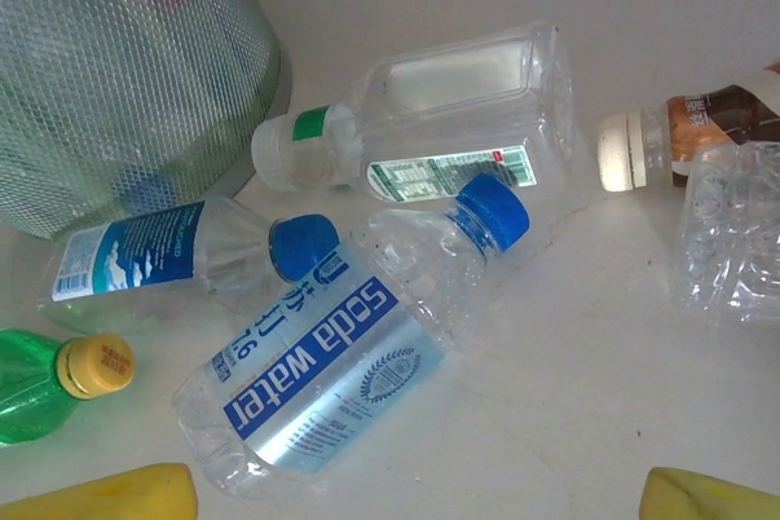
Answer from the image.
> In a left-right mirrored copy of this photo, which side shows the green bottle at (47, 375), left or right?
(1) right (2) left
1
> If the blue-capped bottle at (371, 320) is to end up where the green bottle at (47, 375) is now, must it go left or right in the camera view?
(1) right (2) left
2
